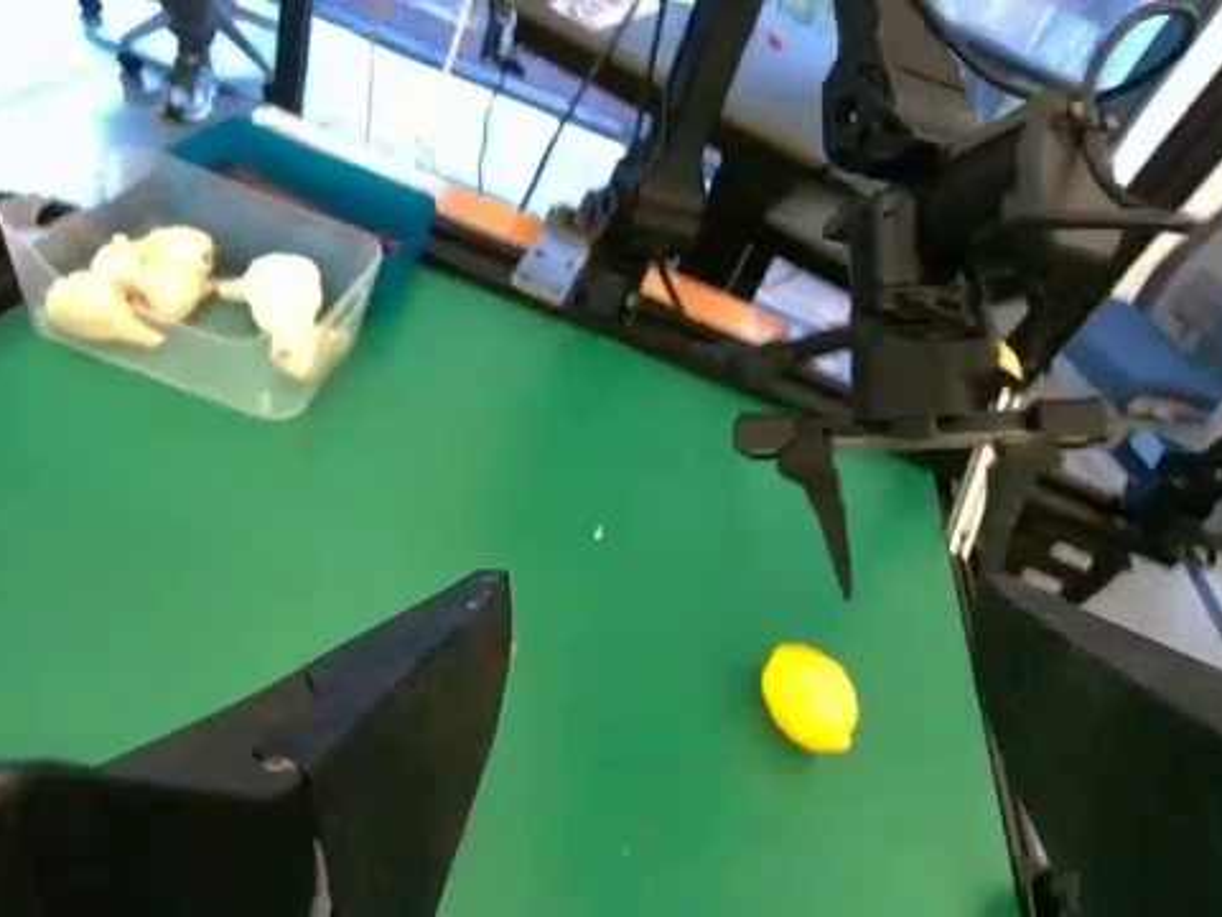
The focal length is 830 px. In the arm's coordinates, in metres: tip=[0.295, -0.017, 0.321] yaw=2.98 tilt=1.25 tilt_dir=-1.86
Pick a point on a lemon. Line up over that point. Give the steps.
Lemon: pixel (810, 701)
Where the gripper would land: below the picture
Gap right in the picture ≈ 0.210 m
Gap up in the picture ≈ 0.222 m
Picture right, in the arm's axes = (cos(yaw), sin(yaw)) = (cos(2.98), sin(2.98)) = (-0.987, 0.161)
Picture up, in the arm's axes = (-sin(yaw), cos(yaw)) = (-0.161, -0.987)
Move = gap right × picture right + gap up × picture up = 0.210 × (-0.987, 0.161) + 0.222 × (-0.161, -0.987) = (-0.243, -0.185) m
Goal = tip + move = (0.295, -0.017) + (-0.243, -0.185) = (0.052, -0.202) m
Length of the move = √((-0.243)² + (-0.185)²) = 0.305 m
Lined up before moving (within 0.02 m)? 0.305 ≥ 0.02, so no
